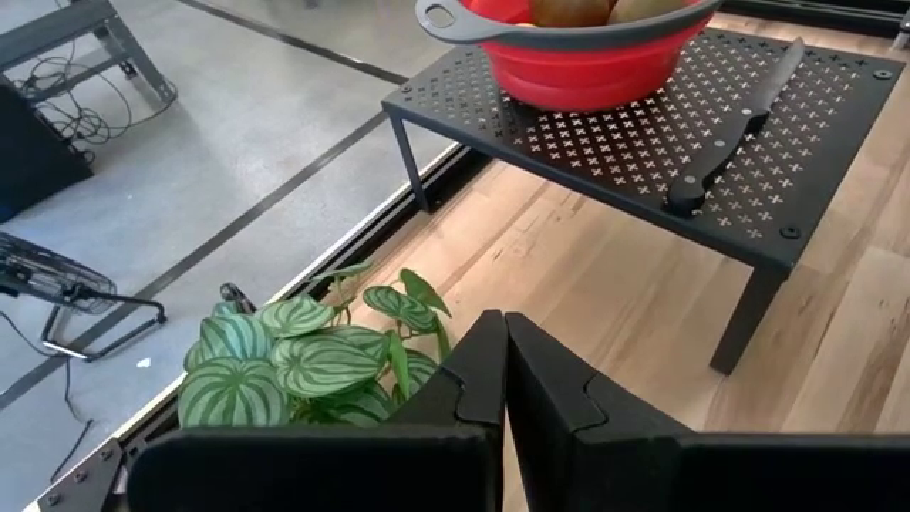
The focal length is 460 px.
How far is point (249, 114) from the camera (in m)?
2.436
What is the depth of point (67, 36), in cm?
235.8
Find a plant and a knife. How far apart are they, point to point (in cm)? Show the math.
Plant: pixel (286, 367), depth ~ 23.9 cm
Knife: pixel (747, 120), depth ~ 29.2 cm
Offset across the image ~ 31.0 cm
Depth offset = 29.2 - 23.9 = 5.3 cm
Distance = sqrt(offset across the image**2 + depth offset**2) = sqrt(31.0**2 + 5.3**2) = 31.4 cm
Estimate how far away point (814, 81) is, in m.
0.320
